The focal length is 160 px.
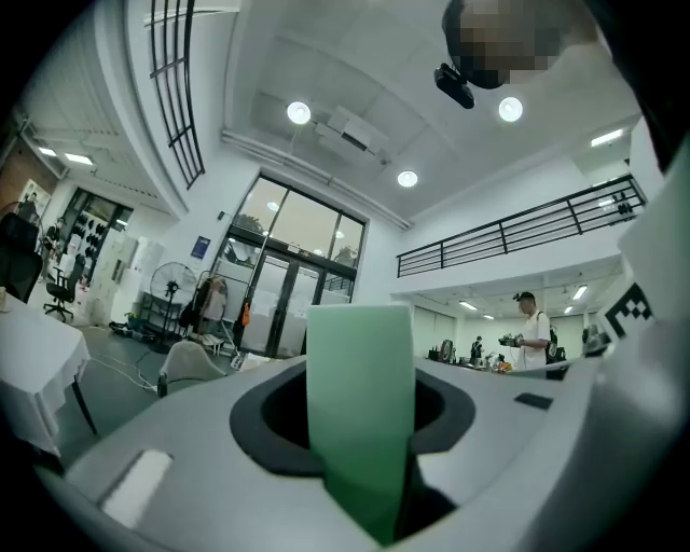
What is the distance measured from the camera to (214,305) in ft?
8.02

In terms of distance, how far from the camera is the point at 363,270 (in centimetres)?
441.6

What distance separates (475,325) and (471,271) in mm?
4973

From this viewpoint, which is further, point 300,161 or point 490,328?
point 490,328

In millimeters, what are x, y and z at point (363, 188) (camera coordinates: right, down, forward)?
(520, -2678, 4665)

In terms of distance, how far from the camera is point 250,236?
131.52 inches

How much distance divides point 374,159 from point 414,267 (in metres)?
3.19

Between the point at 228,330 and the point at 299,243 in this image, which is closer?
the point at 228,330

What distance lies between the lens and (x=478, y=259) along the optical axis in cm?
276.4

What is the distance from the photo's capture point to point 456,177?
3.42 metres

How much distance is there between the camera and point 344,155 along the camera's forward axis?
11.590 feet

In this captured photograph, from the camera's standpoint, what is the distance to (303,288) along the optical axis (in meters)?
3.79

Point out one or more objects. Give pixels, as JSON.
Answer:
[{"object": "folder", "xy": [358, 409]}]

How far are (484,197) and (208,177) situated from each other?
646.2cm

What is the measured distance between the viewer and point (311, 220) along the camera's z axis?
4266mm

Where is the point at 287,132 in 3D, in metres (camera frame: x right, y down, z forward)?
(-1.638, -3.933, 3.481)

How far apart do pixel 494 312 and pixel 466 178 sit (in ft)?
14.77

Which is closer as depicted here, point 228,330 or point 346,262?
point 228,330
